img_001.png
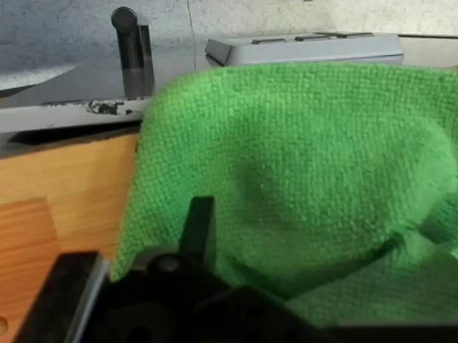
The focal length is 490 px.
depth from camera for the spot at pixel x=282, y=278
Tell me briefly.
Around 17 cm.
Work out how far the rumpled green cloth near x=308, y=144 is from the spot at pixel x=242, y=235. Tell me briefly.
Approximately 4 cm.
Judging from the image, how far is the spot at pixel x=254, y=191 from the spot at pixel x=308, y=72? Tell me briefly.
Around 5 cm.
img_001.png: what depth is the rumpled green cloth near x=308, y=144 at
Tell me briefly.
17 cm or so.
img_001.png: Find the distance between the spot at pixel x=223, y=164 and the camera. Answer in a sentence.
The spot at pixel x=223, y=164 sits about 18 cm away.
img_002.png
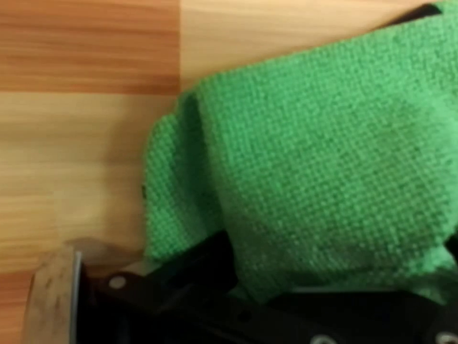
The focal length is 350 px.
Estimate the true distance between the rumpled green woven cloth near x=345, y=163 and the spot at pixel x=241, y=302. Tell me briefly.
Straight line: 5 cm.
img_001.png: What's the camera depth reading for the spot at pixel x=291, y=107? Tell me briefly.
Approximately 17 cm.
